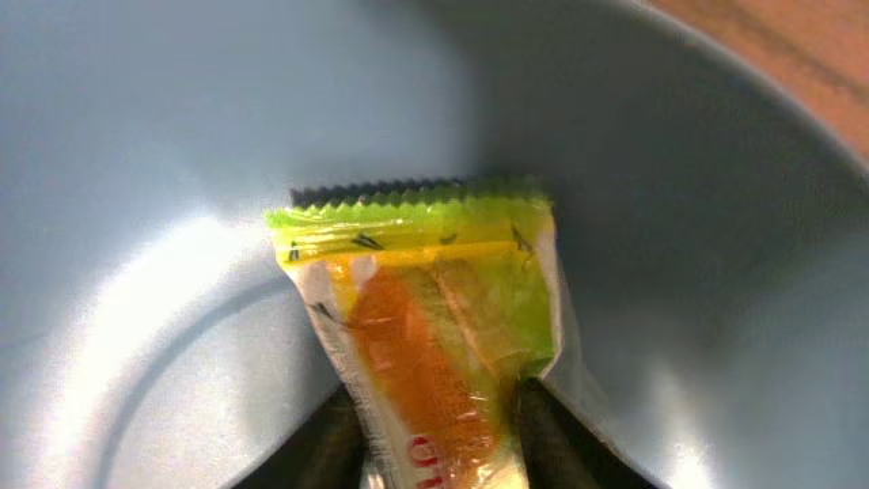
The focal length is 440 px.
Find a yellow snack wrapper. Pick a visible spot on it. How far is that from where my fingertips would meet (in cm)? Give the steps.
Where the fingertips would meet: pixel (433, 401), depth ≈ 9.5 cm
Yellow snack wrapper: pixel (421, 266), depth ≈ 8.2 cm
Forward = object depth − fingertip depth = 8.2 − 9.5 = -1.3 cm
Right of the fingertips ≈ -0.2 cm
Down from the fingertips ≈ -3.0 cm
Distance = √(forward² + right² + down²) = √((-1.3)² + (-0.2)² + (-3.0)²) = 3.3 cm
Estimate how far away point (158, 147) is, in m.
0.087
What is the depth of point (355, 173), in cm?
8.7
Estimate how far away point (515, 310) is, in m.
0.084
